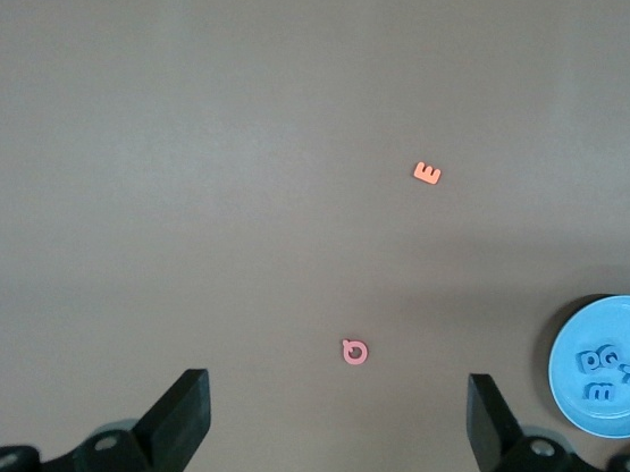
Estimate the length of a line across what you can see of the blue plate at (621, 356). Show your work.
True size ≈ 19.7 cm
Opposite edges: (621, 296), (621, 437)
Size in the image = 437 - 296 = 141 px
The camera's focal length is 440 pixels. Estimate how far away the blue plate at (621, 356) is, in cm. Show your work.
Depth = focal length · true size / size in the image = 440 · 19.7 / 141 = 61.5 cm
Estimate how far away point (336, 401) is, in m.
0.606
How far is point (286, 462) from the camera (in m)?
0.610
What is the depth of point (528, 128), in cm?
58.7
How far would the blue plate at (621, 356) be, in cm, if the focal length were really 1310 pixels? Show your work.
Depth = focal length · true size / size in the image = 1310 · 19.7 / 141 = 183.0 cm
